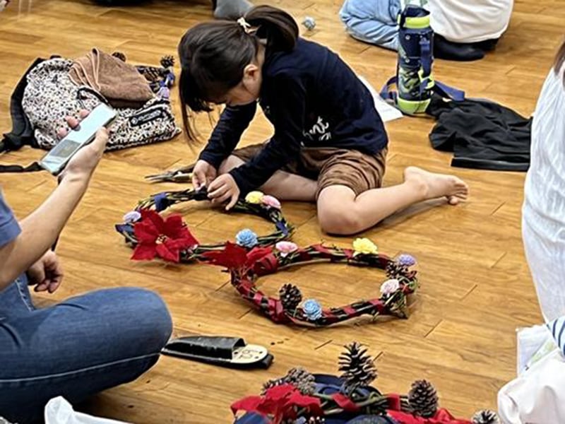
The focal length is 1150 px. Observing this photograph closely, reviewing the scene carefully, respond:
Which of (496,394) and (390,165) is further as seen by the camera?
(390,165)

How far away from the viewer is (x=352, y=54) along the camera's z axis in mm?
3576

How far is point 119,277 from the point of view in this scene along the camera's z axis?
2273 mm

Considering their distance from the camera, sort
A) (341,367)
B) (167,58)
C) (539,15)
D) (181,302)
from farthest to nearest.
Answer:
(539,15), (167,58), (181,302), (341,367)

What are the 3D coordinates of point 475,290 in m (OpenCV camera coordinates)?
(0.37, 0.15, 2.21)

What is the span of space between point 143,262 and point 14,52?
1.48 m

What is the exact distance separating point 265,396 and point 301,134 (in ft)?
3.21

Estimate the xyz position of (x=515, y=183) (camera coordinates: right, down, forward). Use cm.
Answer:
(55, -7, 269)

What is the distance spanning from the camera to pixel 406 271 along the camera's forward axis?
2193 mm

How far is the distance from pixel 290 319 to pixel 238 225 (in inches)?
18.2

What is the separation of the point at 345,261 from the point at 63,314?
2.41ft

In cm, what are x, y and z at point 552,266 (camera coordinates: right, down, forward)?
(42, 8, 178)

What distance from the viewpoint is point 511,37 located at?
149 inches

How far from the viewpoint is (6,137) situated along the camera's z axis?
2904mm

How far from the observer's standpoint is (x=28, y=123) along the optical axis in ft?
9.72

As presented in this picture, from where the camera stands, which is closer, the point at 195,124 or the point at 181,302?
the point at 181,302

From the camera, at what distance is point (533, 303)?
2.16 metres

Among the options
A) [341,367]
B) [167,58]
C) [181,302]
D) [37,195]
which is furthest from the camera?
[167,58]

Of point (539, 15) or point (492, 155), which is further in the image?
point (539, 15)

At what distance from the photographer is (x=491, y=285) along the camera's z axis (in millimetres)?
2230

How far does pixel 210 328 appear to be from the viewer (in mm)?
2086

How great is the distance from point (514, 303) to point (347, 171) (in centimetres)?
54

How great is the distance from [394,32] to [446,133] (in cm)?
77
